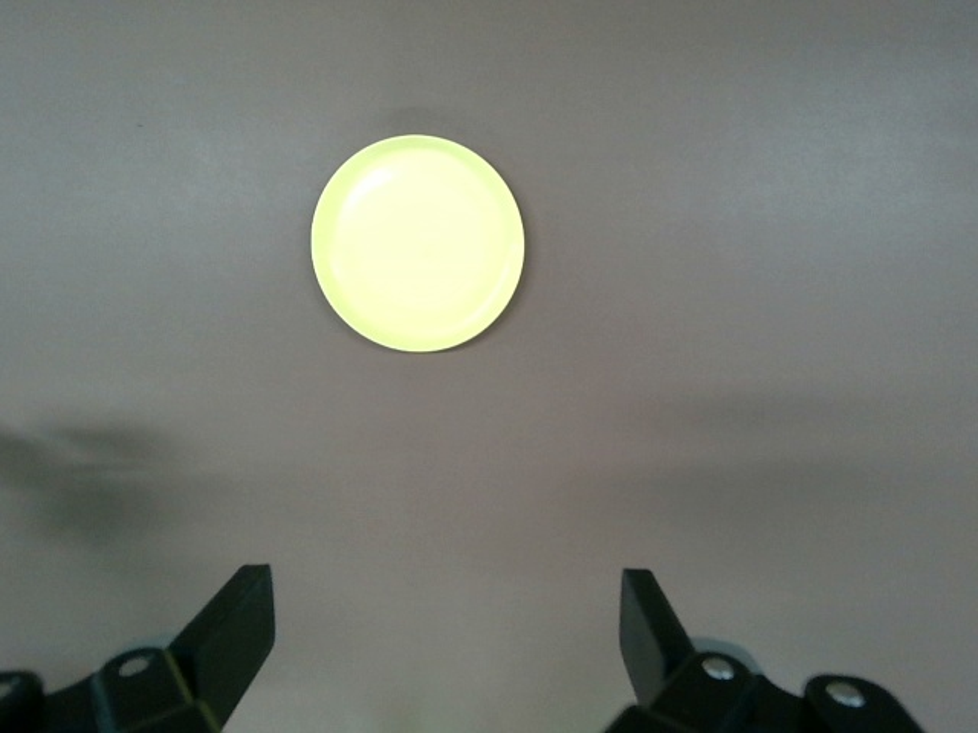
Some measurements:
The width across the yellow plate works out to 18.3 cm.
